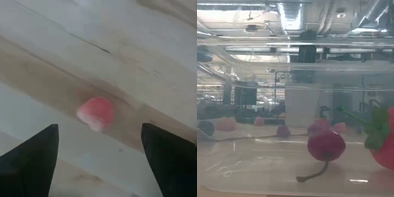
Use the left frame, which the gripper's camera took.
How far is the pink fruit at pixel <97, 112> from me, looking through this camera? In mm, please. Approximately 152 mm.
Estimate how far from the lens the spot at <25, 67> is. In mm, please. The spot at <25, 67> sits about 148 mm away.
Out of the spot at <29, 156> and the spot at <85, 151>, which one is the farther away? The spot at <85, 151> is more distant.
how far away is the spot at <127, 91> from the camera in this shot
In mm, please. It's 161 mm away.
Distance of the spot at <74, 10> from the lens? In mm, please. That's 141 mm.
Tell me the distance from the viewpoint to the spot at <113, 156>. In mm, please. Looks like 174 mm.
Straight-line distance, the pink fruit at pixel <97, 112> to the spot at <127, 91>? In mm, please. I get 33 mm.
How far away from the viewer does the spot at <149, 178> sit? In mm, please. The spot at <149, 178> sits about 183 mm away.
